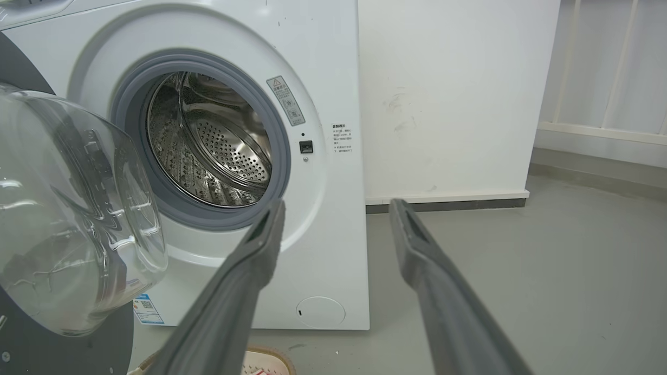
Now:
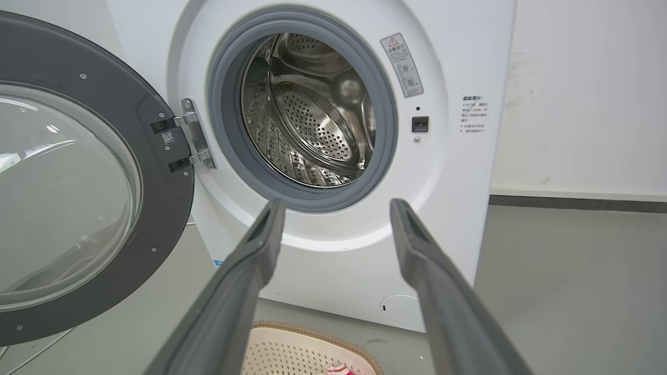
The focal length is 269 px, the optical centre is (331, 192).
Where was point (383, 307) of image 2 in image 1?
[299, 312]
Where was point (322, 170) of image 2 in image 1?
[240, 193]
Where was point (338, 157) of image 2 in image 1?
[256, 179]
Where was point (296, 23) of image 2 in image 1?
[193, 64]
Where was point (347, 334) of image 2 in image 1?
[269, 344]
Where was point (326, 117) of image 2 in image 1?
[241, 143]
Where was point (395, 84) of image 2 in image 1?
[283, 115]
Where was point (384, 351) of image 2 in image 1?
[305, 354]
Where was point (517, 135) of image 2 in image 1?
[408, 153]
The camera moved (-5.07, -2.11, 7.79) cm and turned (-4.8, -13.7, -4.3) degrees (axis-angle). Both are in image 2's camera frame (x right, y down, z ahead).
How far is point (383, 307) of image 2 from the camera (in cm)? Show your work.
Match in image 1: (299, 312)
Lens distortion: small
Corrected for the turn = (299, 312) rotated by (4.8, 13.7, 4.3) degrees = (356, 285)
Parallax in x = 356 - 383 = -27 px
Pixels from centre = 356 - 331 = 25 px
Depth = (focal length * move right - pixels from centre * move ahead) / parallax = (269 * (-5.07) - 25 * 7.79) / (-27) = (-1363.83 - 194.75) / (-27) = -1558.58 / (-27) = 57.7 cm
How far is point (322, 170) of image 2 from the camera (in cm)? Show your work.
Match in image 1: (240, 193)
Lens distortion: small
Corrected for the turn = (240, 193) rotated by (4.8, 13.7, 4.3) degrees = (308, 167)
Parallax in x = 308 - 322 = -14 px
Pixels from centre = 308 - 331 = -23 px
Depth = (focal length * move right - pixels from centre * move ahead) / parallax = (269 * (-5.07) - (-23) * 7.79) / (-14) = (-1363.83 - (-179.17)) / (-14) = -1184.66 / (-14) = 84.6 cm
